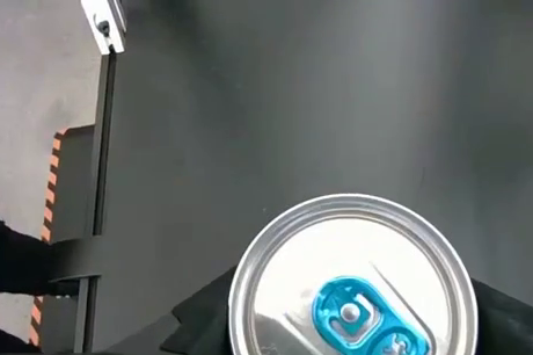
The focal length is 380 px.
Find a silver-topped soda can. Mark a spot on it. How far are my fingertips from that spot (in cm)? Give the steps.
Where the fingertips would meet: at (339, 275), depth ~ 10.9 cm
Silver-topped soda can: at (353, 323), depth ~ 7.9 cm
Forward = object depth - fingertip depth = 7.9 - 10.9 = -3.0 cm
Right of the fingertips ~ 0.0 cm
Down from the fingertips ~ 0.5 cm
Distance = sqrt(forward**2 + right**2 + down**2) = sqrt((-3.0)**2 + 0.0**2 + 0.5**2) = 3.0 cm
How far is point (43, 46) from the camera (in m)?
1.404
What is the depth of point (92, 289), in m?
0.239
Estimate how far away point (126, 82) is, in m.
0.277
